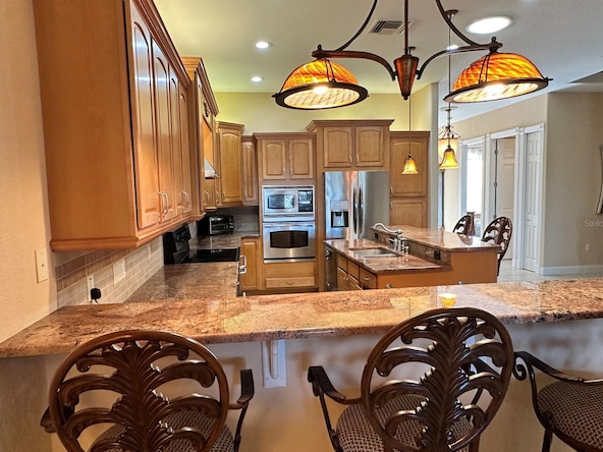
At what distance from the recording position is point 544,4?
3.02 meters

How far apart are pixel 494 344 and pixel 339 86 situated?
109cm

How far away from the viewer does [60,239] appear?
1.37m

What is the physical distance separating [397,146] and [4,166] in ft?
16.3

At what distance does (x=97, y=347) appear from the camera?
81cm

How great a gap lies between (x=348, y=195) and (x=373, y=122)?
106 centimetres

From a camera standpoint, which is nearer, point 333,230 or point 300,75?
point 300,75

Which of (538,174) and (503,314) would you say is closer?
(503,314)

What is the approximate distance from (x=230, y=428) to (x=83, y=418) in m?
0.71

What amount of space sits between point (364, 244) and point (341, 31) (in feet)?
6.95

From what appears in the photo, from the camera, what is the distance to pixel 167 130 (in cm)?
195

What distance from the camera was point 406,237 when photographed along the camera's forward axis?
3733 mm

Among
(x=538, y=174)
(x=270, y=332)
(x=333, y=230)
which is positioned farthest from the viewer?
(x=538, y=174)

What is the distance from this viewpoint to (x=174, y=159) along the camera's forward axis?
215 centimetres

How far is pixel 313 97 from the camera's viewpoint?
1.84m

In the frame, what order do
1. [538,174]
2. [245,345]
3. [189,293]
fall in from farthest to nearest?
[538,174]
[189,293]
[245,345]

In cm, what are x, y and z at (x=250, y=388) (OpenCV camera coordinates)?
(-16, 49, 116)

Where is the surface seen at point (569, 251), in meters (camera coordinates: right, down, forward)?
(4.26, 0.41, 6.08)

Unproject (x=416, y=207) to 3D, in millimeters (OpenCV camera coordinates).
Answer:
(1668, -276, 5551)

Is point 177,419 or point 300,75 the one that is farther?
point 300,75

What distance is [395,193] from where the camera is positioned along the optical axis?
5499 millimetres

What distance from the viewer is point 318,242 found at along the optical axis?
17.1 ft

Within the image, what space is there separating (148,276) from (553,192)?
606cm
